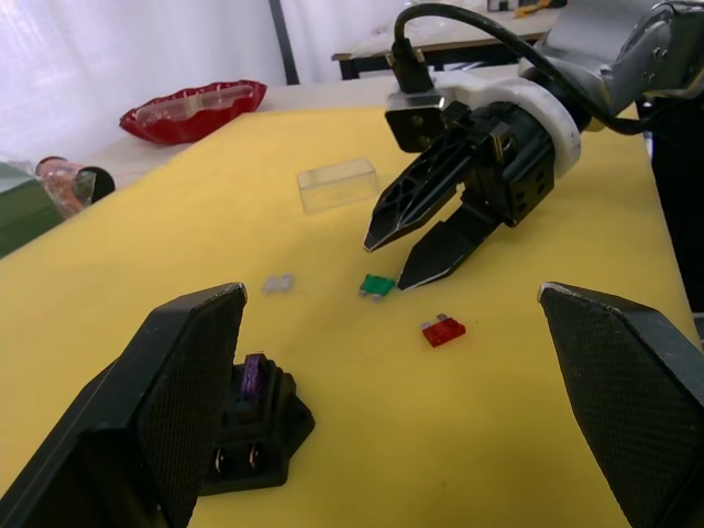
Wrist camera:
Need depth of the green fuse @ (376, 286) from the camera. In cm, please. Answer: It's 25.0 centimetres away.
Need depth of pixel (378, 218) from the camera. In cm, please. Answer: It's 23.6 centimetres away.
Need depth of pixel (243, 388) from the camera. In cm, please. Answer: It's 16.7 centimetres away.
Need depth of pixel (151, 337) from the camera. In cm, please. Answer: It's 6.8 centimetres away.
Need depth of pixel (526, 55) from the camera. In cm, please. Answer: It's 20.9 centimetres away.
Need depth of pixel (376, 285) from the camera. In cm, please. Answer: It's 25.0 centimetres away.
